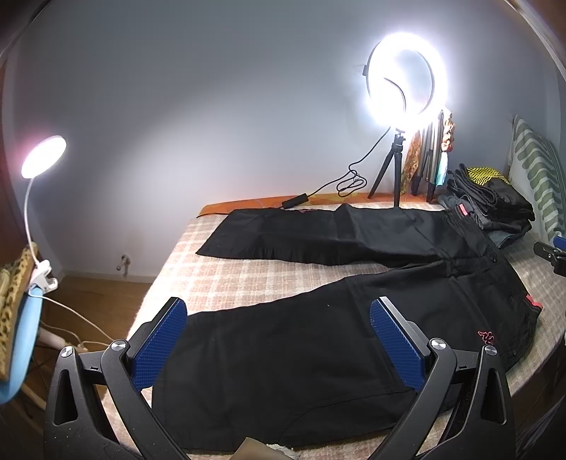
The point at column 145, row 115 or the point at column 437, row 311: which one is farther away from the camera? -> point at column 145, row 115
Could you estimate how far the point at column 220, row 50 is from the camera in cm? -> 40.3
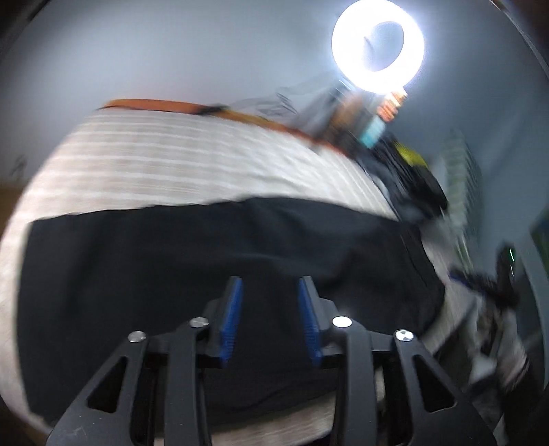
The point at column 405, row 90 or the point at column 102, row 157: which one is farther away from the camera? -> point at column 405, row 90
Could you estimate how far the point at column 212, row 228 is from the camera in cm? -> 21.4
